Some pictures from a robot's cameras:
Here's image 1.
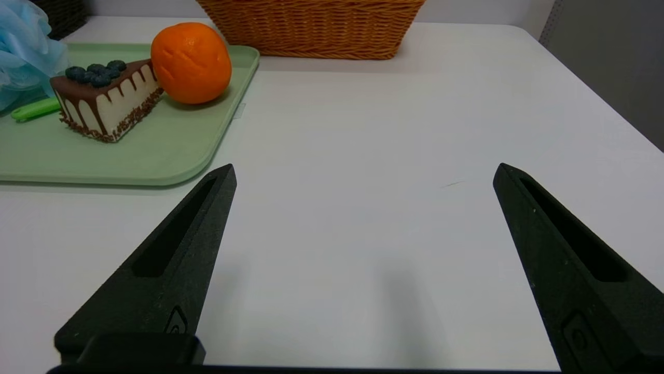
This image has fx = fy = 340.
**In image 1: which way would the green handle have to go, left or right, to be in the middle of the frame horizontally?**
right

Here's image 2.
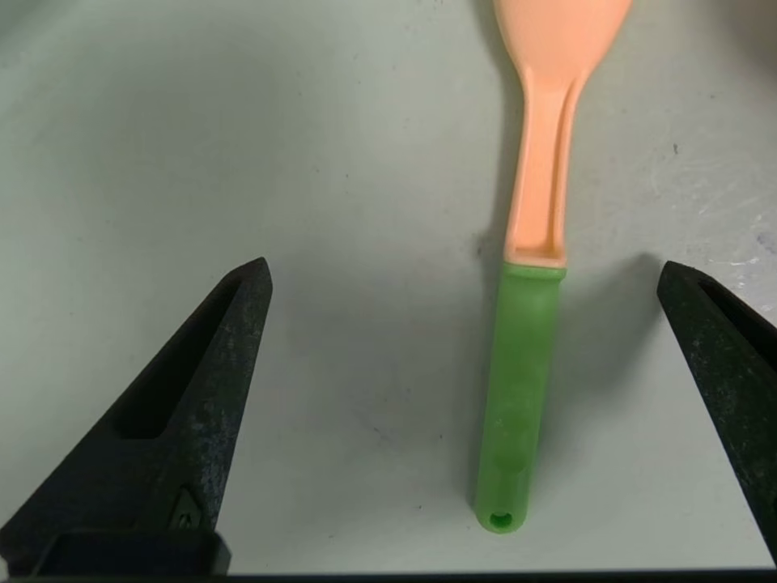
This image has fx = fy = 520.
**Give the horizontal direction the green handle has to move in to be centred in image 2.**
left

